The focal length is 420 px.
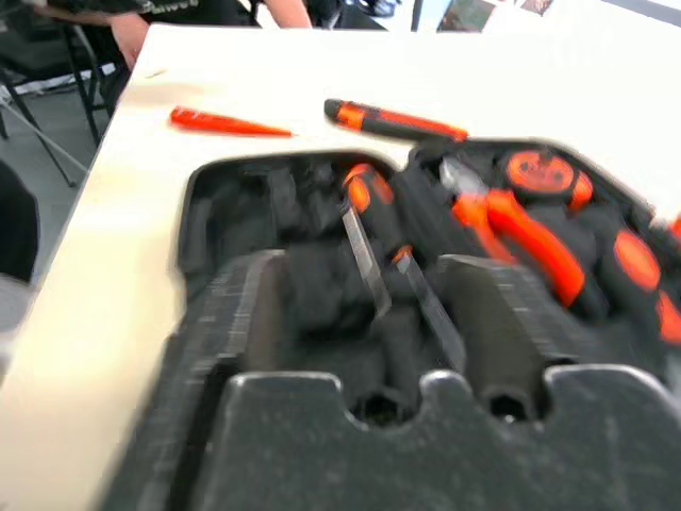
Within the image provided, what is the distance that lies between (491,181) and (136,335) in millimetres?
246

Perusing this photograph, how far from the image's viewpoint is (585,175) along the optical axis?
0.304 metres

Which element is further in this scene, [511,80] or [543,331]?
[511,80]

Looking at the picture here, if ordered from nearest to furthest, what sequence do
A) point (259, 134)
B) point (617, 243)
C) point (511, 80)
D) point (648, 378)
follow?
point (648, 378) → point (617, 243) → point (259, 134) → point (511, 80)

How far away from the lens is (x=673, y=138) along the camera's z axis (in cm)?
45.5

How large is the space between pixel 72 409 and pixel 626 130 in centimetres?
56.4

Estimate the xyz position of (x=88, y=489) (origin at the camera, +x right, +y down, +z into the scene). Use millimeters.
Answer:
(-98, 94, 165)

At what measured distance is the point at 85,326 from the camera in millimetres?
219

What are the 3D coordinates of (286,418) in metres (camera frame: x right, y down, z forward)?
(-0.007, 0.024, 0.060)

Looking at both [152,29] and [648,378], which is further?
[152,29]

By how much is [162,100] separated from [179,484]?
431 mm

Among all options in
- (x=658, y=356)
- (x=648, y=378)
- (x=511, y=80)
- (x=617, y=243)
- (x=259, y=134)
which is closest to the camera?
(x=648, y=378)

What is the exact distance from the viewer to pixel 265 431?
2.31 inches

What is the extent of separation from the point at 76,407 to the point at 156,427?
154 mm

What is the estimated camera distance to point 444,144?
0.325m

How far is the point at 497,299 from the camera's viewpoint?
8.0 cm

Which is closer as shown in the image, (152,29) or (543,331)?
(543,331)

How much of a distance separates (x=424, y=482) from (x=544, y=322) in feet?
0.120

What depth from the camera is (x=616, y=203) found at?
28.2 cm

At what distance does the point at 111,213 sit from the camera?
0.285m

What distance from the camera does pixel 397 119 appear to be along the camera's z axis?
1.226ft

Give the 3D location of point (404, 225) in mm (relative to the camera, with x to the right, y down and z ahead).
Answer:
(43, -18, 257)

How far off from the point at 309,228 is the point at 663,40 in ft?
2.692
